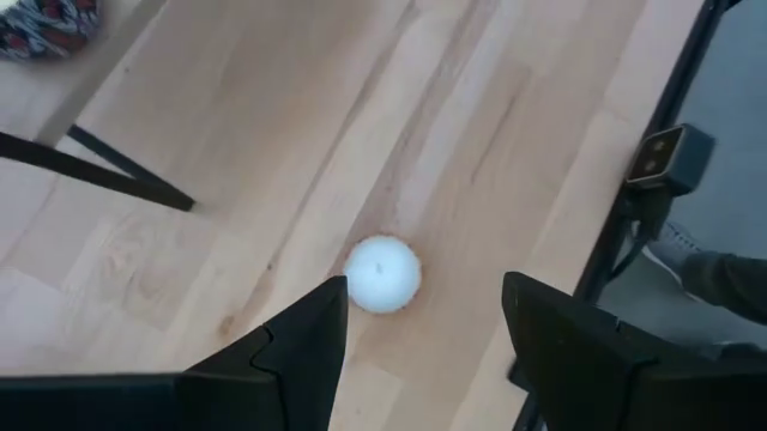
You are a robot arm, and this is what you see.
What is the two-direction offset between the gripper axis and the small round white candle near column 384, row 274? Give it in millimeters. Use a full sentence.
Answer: Aligning the claw with the small round white candle near column 384, row 274 in the gripper frame takes 13 mm left and 80 mm down.
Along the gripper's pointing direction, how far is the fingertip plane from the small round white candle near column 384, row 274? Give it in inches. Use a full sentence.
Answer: For the fingertips to be even with the small round white candle near column 384, row 274, the arm must advance 6.2 in.
